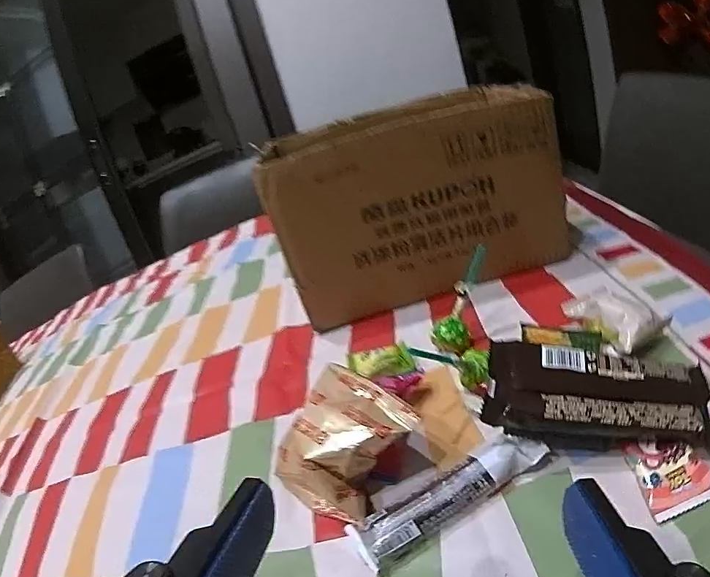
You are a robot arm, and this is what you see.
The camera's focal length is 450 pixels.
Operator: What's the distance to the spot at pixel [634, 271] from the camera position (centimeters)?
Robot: approximately 32.5 centimeters
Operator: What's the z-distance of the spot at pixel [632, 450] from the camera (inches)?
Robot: approximately 7.0 inches
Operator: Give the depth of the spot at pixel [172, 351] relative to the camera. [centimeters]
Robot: approximately 45.7 centimeters
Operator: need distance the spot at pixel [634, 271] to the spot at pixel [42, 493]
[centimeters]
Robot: approximately 56.8 centimeters
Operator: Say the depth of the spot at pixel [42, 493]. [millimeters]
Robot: approximately 314 millimeters
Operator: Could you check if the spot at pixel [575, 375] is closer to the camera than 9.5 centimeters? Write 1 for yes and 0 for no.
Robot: 0
